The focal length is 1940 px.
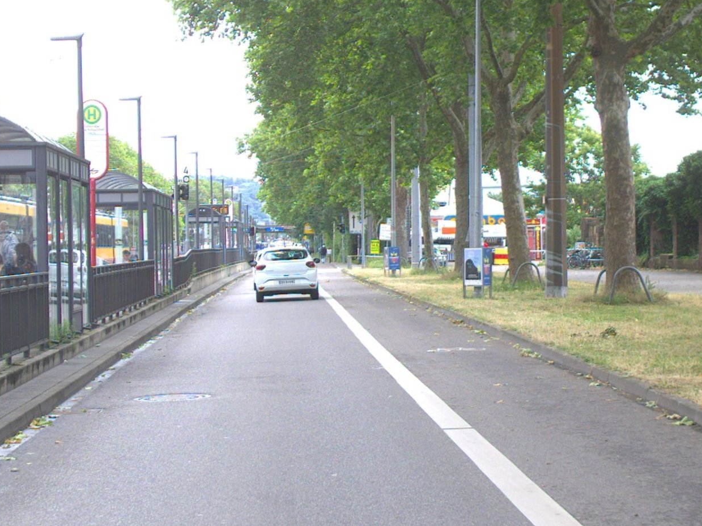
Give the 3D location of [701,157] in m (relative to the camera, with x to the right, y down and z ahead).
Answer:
(12.84, -3.84, 71.73)

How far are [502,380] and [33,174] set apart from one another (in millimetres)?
10397

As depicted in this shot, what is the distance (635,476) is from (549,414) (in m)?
4.19

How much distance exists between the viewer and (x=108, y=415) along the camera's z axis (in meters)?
17.9

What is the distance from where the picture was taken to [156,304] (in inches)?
1501

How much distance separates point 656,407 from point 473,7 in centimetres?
3698

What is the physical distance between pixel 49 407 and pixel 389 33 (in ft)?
132

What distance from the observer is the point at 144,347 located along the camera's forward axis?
2856cm

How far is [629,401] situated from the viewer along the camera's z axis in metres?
17.3

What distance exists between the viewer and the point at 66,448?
15.0m

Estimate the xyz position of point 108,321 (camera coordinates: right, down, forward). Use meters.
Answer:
(-3.73, 0.90, 29.71)

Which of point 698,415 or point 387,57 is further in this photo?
point 387,57

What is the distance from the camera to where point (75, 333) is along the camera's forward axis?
2456cm

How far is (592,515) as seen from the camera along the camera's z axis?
1067 centimetres

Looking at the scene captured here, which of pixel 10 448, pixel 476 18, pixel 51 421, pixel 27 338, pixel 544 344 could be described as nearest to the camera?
pixel 10 448

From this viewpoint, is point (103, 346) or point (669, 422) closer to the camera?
point (669, 422)

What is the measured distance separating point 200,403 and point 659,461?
6.78 metres

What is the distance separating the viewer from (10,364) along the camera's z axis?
19634 millimetres

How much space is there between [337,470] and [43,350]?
9.77 metres

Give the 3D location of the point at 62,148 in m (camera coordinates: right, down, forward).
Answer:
(-3.61, -1.43, 24.23)

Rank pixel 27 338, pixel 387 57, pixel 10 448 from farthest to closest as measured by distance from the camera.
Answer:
pixel 387 57, pixel 27 338, pixel 10 448

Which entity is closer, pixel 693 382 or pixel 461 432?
pixel 461 432

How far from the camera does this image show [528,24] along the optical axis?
159 feet
